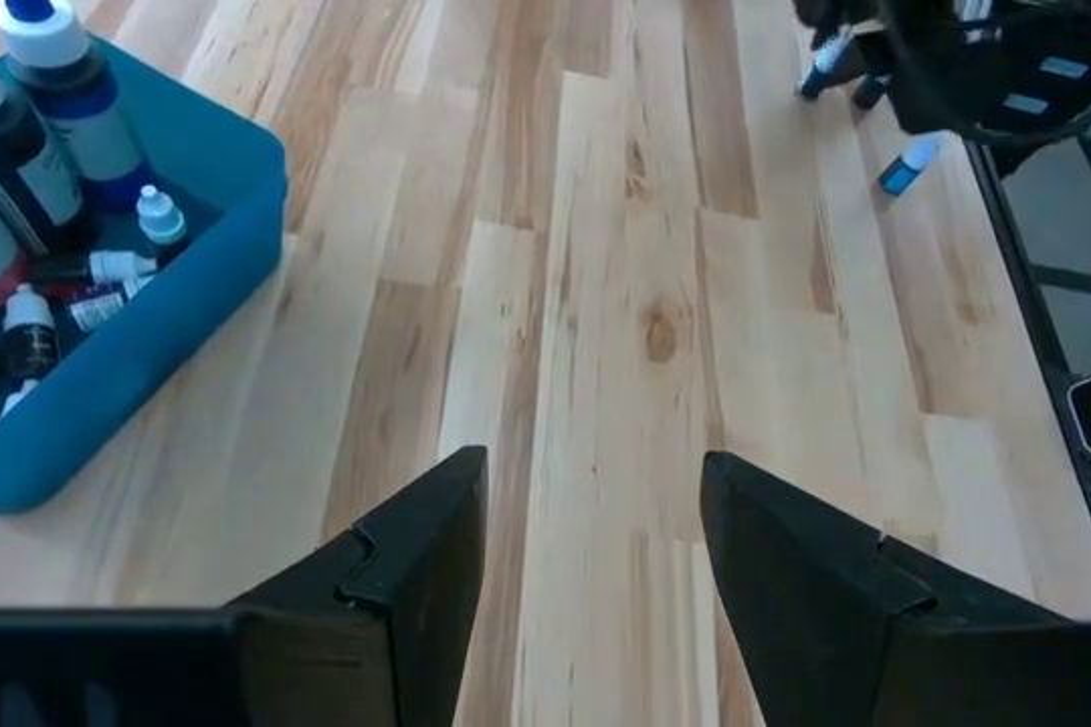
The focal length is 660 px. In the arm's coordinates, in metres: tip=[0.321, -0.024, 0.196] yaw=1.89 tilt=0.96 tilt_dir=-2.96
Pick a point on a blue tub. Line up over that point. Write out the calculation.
Blue tub: pixel (203, 265)
Spot straight below the gripper: (482, 677)
Gap right in the picture ≈ -0.132 m
Gap up in the picture ≈ 0.140 m
Picture right, in the arm's axes = (cos(yaw), sin(yaw)) = (cos(1.89), sin(1.89)) = (-0.314, 0.949)
Picture up, in the arm's axes = (-sin(yaw), cos(yaw)) = (-0.949, -0.314)
Move = gap right × picture right + gap up × picture up = -0.132 × (-0.314, 0.949) + 0.140 × (-0.949, -0.314) = (-0.091, -0.169) m
New position = tip + move = (0.321, -0.024) + (-0.091, -0.169) = (0.230, -0.193) m
Length of the move = √((-0.091)² + (-0.169)²) = 0.192 m
Lined up before the move (within 0.02 m)? 0.192 ≥ 0.02, so no
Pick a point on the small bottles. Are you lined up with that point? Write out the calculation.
Small bottles: pixel (25, 142)
Spot straight below the gripper: (482, 677)
Gap right in the picture ≈ -0.204 m
Gap up in the picture ≈ 0.175 m
Picture right, in the arm's axes = (cos(yaw), sin(yaw)) = (cos(1.89), sin(1.89)) = (-0.314, 0.949)
Picture up, in the arm's axes = (-sin(yaw), cos(yaw)) = (-0.949, -0.314)
Move = gap right × picture right + gap up × picture up = -0.204 × (-0.314, 0.949) + 0.175 × (-0.949, -0.314) = (-0.102, -0.249) m
New position = tip + move = (0.321, -0.024) + (-0.102, -0.249) = (0.219, -0.273) m
Length of the move = √((-0.102)² + (-0.249)²) = 0.269 m
Lined up (within 0.02 m)? 0.269 ≥ 0.02, so no
